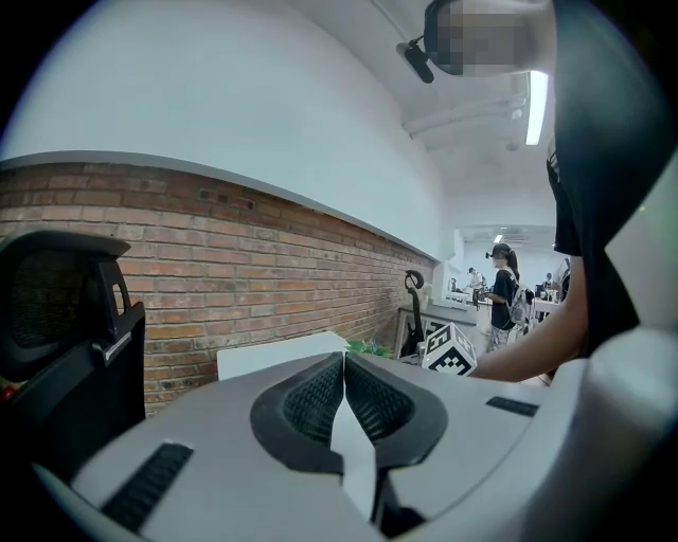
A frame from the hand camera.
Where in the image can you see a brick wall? (x=213, y=275)
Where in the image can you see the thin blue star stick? I don't see any thin blue star stick in this image.
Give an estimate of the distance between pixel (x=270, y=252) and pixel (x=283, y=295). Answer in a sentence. The distance separating pixel (x=270, y=252) and pixel (x=283, y=295) is roughly 8.7 in.
